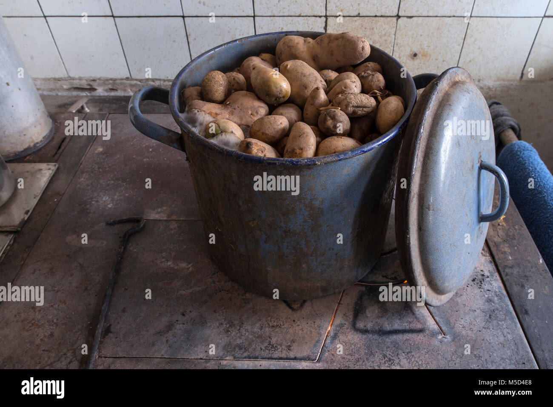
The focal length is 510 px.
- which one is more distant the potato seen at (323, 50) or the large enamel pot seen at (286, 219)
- The potato.
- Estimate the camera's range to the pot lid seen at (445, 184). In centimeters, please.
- 64.7 centimeters.
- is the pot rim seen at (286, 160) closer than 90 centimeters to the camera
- Yes.
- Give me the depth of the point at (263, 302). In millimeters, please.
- 782 millimeters.
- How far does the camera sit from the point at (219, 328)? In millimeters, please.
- 748 millimeters.
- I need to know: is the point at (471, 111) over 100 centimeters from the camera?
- No.
